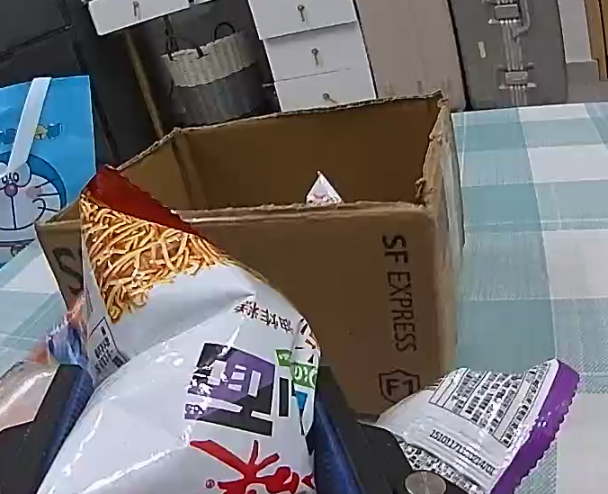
From where the picture was taken, the spot at pixel (572, 362) is about 26.5cm away.
The depth of the spot at pixel (330, 53) is 205.3cm.
Going straight from the spot at pixel (315, 129) to the spot at pixel (330, 53) covers 181.7cm.
The spot at pixel (315, 129) sits 36.6cm from the camera.
Of the spot at pixel (429, 453) and the spot at pixel (58, 473), the shallower in depth is the spot at pixel (58, 473).
Between the spot at pixel (305, 228) and the spot at pixel (455, 23), the one more in the foreground is the spot at pixel (305, 228).
